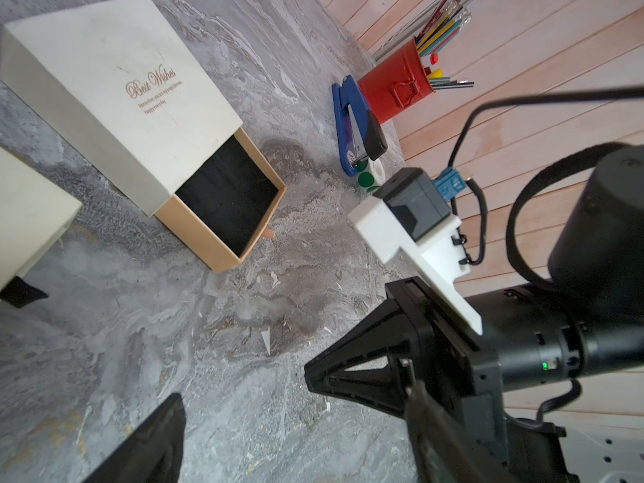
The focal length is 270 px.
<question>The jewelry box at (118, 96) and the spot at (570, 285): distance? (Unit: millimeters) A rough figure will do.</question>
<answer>261 millimetres</answer>
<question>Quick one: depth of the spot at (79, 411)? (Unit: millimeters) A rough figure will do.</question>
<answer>116 millimetres</answer>
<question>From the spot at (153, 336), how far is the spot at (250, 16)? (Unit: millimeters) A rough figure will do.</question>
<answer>342 millimetres</answer>
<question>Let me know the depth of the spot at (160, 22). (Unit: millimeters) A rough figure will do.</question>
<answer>168 millimetres</answer>
